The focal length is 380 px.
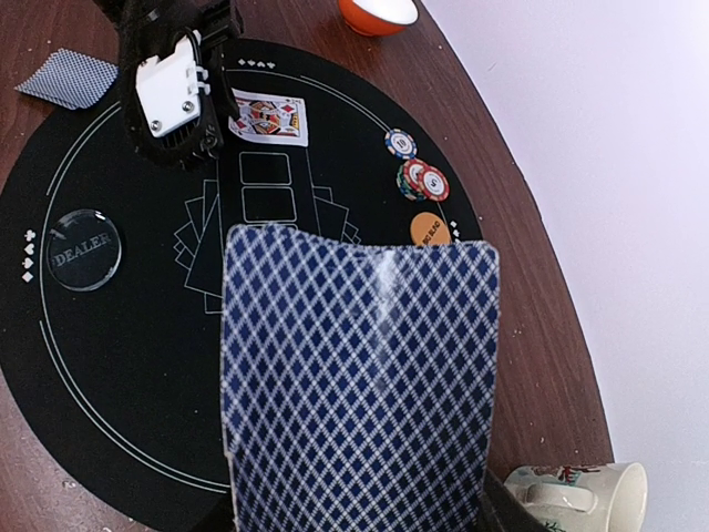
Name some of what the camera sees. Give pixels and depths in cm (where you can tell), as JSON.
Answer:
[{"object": "mug", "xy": [576, 493], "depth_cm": 22.4}, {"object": "clear dealer disc", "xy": [83, 249]}, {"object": "blue-backed card", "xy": [360, 378], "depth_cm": 6.7}]

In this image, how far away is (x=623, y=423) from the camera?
43.2 cm

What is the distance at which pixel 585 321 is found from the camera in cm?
47.5

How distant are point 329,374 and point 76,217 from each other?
270 mm

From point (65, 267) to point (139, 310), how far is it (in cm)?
6.7

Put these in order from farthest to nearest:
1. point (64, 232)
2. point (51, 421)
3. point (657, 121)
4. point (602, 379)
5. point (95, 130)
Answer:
1. point (602, 379)
2. point (657, 121)
3. point (95, 130)
4. point (64, 232)
5. point (51, 421)

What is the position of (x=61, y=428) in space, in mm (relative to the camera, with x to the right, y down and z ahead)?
(-205, 114, 185)

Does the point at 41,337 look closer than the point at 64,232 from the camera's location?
Yes

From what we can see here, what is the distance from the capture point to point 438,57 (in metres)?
0.515

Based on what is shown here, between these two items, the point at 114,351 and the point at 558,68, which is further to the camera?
the point at 558,68

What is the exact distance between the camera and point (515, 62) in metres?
0.479

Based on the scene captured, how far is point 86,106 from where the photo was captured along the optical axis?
24.9cm

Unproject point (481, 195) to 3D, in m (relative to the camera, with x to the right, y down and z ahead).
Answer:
(0.152, -0.084, 0.447)

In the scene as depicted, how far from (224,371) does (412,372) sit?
1.35 inches

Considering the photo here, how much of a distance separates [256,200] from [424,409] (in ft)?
0.892

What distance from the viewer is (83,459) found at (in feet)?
0.609

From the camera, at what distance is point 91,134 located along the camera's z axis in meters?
0.251

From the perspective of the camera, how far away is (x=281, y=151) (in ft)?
1.091
